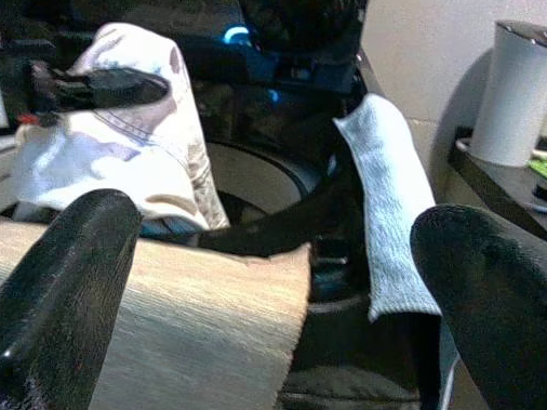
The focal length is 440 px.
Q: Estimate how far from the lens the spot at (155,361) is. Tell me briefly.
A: 0.23 m from the camera.
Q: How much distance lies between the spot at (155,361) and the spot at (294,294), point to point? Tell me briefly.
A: 0.08 m
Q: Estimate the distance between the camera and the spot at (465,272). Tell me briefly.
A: 0.09 m, roughly.
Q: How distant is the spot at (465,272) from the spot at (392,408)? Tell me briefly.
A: Best guess: 0.19 m.
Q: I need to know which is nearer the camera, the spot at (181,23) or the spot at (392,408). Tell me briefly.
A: Should be the spot at (392,408).
